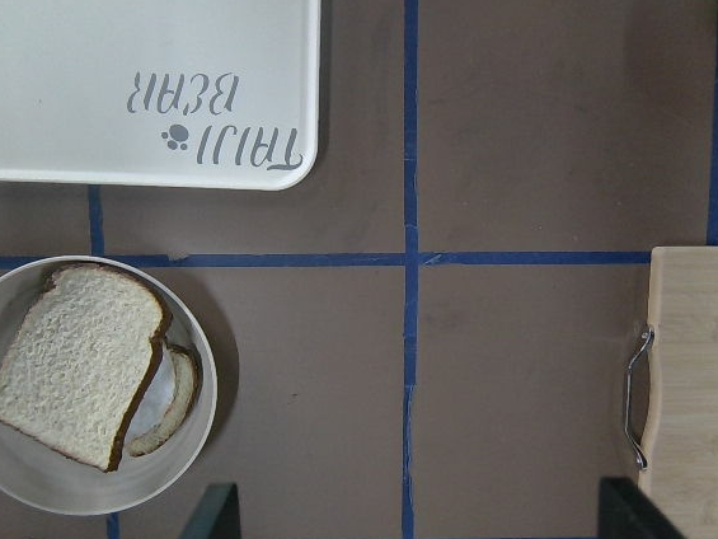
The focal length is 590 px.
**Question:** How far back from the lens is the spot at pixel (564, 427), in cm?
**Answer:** 47.1

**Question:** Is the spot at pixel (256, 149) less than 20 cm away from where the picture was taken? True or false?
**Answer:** False

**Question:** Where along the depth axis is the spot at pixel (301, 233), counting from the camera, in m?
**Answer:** 0.459

